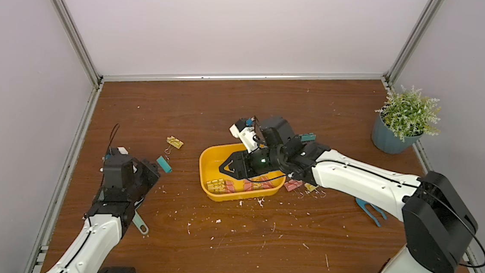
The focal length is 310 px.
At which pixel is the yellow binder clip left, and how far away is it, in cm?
(173, 142), 102.6 cm
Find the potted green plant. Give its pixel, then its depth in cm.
(406, 114), 90.2 cm
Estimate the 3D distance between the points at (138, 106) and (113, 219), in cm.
61.4
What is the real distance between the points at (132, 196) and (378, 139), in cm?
75.7
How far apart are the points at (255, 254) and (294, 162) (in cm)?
34.0
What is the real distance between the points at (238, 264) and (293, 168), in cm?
34.6
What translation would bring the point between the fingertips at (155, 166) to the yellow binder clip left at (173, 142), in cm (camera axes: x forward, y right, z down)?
13.2, 2.7, -5.2
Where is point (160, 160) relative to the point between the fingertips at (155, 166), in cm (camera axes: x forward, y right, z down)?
2.3, 0.7, -1.2
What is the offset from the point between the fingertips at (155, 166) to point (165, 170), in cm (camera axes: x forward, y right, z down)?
1.2, 2.6, 1.4
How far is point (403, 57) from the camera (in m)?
1.164
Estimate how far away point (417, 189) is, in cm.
47.6
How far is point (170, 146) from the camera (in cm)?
103.7
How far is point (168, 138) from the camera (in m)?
1.039
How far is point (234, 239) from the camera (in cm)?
84.4
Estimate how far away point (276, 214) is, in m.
0.888
